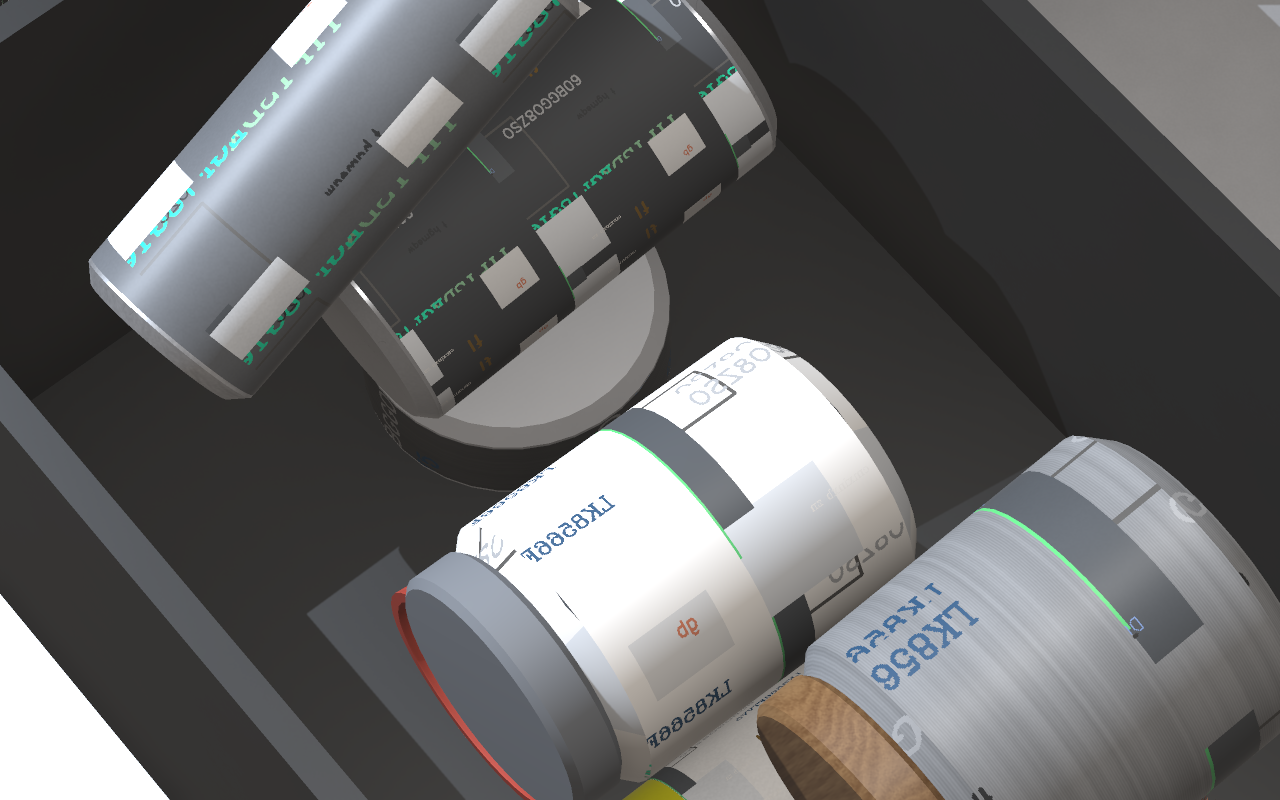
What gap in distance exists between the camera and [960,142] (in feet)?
3.866

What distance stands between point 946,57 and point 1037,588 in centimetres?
16.2

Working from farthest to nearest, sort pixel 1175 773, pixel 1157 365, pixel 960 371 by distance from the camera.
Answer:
1. pixel 960 371
2. pixel 1157 365
3. pixel 1175 773

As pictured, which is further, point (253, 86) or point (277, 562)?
point (277, 562)

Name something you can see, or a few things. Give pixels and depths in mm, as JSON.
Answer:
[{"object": "can", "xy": [557, 197], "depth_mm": 1166}]

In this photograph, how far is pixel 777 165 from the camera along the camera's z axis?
4.215 ft

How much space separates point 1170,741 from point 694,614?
0.379 ft

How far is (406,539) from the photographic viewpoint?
1234mm

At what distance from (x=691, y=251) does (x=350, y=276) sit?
164 millimetres

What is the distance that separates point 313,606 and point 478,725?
11.8 cm

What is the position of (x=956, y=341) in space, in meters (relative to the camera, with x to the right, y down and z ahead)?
(0.087, -0.016, 1.258)

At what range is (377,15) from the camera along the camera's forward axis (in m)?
1.113

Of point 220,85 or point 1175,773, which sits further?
point 220,85

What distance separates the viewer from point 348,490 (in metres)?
1.241

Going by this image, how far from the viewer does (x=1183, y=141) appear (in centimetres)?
128.9

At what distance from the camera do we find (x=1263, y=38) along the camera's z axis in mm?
1304

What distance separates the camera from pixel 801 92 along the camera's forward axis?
125.2cm

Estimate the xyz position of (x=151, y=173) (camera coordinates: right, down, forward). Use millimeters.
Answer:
(-129, -60, 1209)
